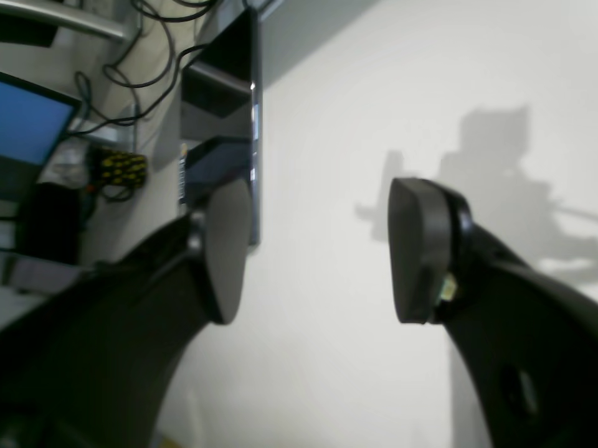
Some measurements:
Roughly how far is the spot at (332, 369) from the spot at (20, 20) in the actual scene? 1123 millimetres
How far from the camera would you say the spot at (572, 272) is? 200 millimetres
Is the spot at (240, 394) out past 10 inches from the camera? yes
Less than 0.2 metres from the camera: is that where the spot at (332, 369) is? no
